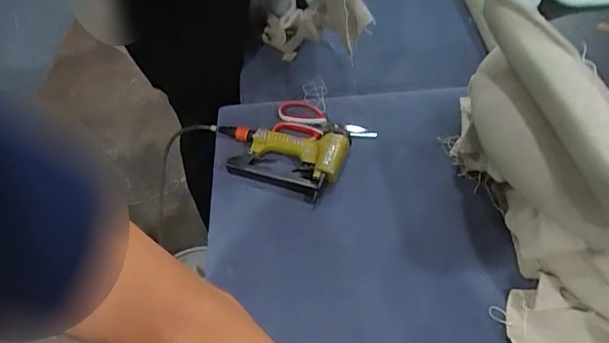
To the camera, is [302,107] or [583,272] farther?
[302,107]

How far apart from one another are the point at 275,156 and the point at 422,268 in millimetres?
329

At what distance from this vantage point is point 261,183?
0.829 meters

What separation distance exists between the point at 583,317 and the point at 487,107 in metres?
0.315

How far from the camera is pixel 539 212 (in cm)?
61.0

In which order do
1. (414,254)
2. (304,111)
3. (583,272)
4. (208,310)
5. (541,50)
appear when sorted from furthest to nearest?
(304,111)
(414,254)
(583,272)
(541,50)
(208,310)

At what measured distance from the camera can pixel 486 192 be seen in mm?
761

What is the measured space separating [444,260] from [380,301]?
4.62 inches

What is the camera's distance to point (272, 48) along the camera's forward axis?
1.131 metres

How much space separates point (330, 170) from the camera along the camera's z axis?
79.4cm

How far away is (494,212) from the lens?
744 millimetres

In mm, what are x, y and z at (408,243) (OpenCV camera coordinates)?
(164, 114, 739)

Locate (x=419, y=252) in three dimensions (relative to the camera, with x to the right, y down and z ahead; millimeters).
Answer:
(179, 126, 726)

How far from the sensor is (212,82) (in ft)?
3.399

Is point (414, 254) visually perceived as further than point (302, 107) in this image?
No

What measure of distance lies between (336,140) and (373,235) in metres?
0.185

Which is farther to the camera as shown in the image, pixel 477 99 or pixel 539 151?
pixel 477 99

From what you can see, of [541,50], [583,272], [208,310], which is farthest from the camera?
[583,272]

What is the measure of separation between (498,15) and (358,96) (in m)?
0.432

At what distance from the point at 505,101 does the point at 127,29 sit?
91.7 centimetres

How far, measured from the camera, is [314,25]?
3.344 ft

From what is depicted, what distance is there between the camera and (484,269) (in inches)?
27.53

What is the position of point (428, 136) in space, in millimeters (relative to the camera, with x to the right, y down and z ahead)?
(283, -79, 1066)
